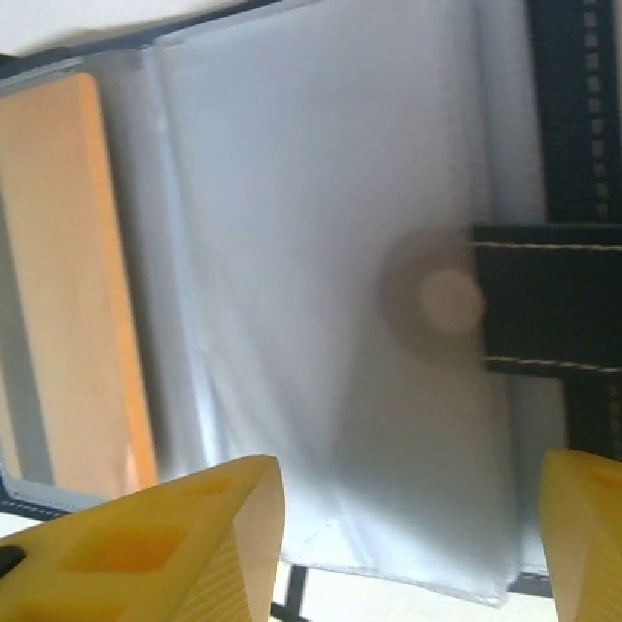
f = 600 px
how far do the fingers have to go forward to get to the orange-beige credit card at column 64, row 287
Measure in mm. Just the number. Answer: 39
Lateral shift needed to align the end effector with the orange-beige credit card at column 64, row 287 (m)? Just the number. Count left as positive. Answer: +0.070
